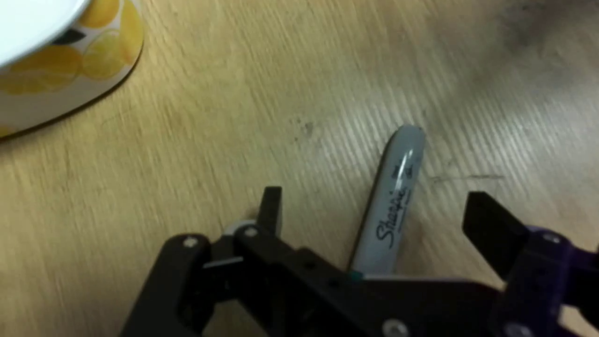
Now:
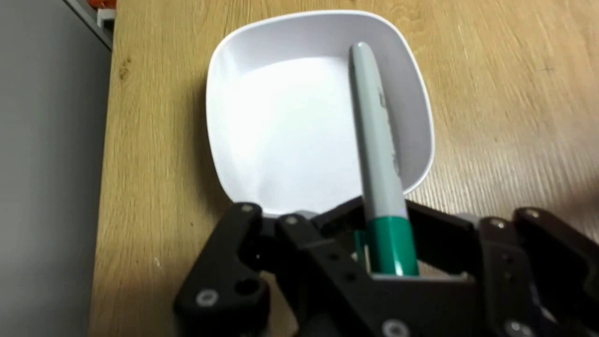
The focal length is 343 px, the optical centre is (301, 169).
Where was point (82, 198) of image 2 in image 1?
out of view
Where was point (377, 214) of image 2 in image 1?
moved
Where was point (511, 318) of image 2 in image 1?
on the gripper
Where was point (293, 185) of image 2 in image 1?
out of view
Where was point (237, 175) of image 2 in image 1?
out of view
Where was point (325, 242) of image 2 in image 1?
on the gripper
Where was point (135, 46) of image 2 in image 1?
out of view
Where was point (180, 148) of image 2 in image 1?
out of view
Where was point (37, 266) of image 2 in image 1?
out of view
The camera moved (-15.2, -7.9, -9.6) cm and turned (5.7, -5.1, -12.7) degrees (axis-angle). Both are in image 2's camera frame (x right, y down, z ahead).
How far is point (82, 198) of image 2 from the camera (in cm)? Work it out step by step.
In image 1: out of view, so can't triangulate
Estimated depth ≈ 77.5 cm
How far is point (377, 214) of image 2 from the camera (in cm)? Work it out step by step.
In image 1: it moved, so can't triangulate
Estimated depth ≈ 12.9 cm
